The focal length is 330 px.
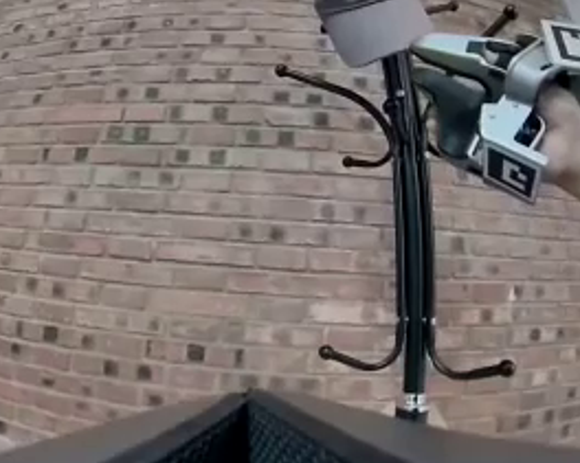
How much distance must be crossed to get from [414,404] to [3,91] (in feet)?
4.359

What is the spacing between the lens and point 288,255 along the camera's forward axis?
2.582ft

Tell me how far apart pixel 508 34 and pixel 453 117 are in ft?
3.523

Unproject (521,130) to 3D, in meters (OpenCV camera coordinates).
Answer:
(0.187, -0.079, 0.237)

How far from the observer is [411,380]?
477 millimetres

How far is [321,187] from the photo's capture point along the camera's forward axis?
820 millimetres

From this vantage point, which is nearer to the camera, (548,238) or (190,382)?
(190,382)

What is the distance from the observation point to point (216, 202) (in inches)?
30.98

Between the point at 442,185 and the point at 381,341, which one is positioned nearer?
the point at 381,341

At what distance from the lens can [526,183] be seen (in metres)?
0.246

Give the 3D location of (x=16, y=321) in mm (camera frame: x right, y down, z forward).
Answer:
(-712, 244, 683)

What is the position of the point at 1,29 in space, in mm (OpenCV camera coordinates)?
(-992, -723, 790)

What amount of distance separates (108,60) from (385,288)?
0.992m

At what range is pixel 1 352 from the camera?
66.4 cm

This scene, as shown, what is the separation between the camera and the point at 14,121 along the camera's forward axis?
75.5 cm

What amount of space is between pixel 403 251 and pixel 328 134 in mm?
446

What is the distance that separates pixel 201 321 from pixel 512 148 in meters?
0.693

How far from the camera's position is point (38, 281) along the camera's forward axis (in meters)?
0.706

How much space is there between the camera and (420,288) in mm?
488

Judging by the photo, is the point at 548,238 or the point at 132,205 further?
the point at 548,238

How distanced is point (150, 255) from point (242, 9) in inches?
30.29
